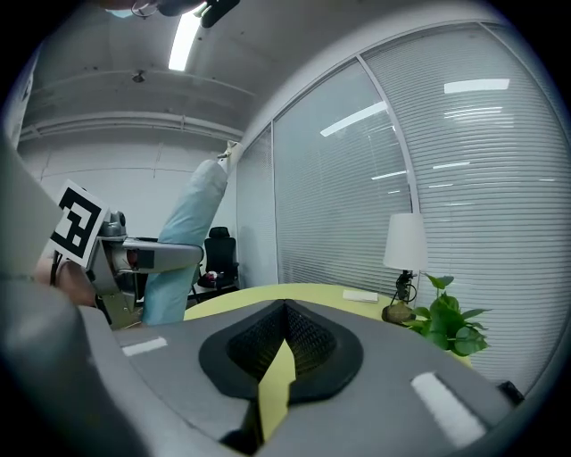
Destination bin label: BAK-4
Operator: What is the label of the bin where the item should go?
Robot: The item should go in the bin labelled BAK-4.
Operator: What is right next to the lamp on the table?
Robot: A green leafy plant is next to the lamp.
Operator: closer to camera: the spot at [183, 240] or the point at [399, 311]?
Robot: Of the two, the spot at [183, 240] and the point at [399, 311], the one nearest the camera is the spot at [183, 240].
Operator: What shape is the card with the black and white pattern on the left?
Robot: Flat and square
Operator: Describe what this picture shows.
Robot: A wide-angle view from a gripper shows an indoor room with a yellow table holding a lamp and a leafy plant, glass panels with blinds behind it, and a black office chair in the background.
